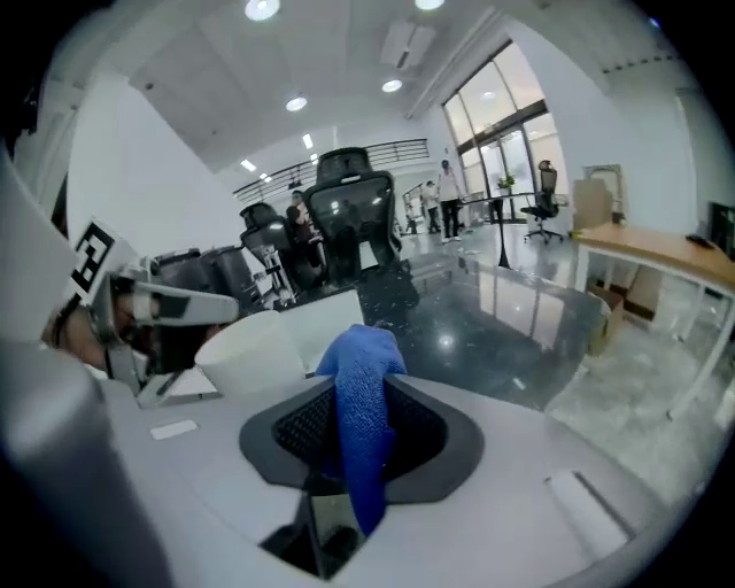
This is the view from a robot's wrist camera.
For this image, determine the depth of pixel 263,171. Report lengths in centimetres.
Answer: 427.5 cm.
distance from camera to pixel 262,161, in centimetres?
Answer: 407.0 cm.
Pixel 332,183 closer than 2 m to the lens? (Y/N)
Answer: Y.
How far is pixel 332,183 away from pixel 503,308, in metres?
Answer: 0.895 m.
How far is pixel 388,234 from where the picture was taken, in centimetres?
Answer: 105.0 cm.
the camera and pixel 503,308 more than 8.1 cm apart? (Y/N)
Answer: Y.
